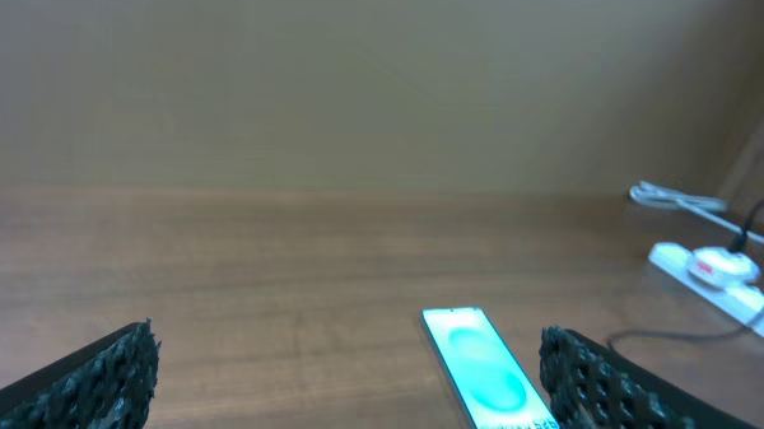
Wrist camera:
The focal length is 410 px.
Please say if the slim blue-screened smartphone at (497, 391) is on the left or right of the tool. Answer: right
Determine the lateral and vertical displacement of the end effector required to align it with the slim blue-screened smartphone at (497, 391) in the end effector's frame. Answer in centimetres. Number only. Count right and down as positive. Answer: (11.6, 21.9)
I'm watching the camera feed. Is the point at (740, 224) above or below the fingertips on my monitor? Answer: above
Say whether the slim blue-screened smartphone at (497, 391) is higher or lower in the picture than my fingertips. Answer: lower
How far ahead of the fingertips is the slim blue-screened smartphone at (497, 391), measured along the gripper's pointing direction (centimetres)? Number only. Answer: 16.5
